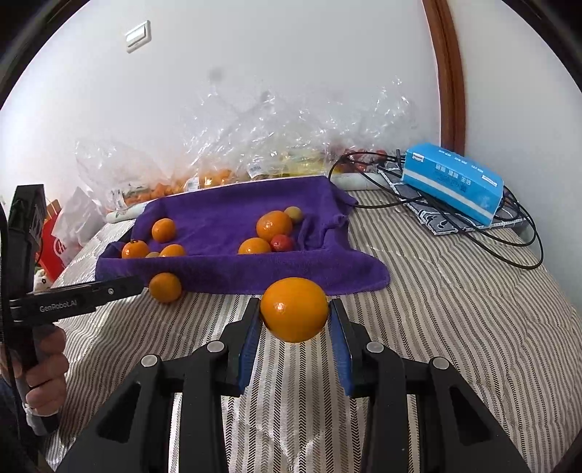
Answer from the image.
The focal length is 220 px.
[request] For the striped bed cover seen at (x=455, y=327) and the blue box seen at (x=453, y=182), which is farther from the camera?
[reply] The blue box is further.
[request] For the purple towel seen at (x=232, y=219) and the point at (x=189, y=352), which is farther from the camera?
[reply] The purple towel seen at (x=232, y=219) is further.
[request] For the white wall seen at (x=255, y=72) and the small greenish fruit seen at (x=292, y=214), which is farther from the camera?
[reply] The white wall is further.
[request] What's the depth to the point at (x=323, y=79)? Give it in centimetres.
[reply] It's about 41.0 centimetres away.
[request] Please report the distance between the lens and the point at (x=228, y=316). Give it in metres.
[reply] I'd estimate 0.190 metres.
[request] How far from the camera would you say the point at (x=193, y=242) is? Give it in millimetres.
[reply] About 298 millimetres from the camera.
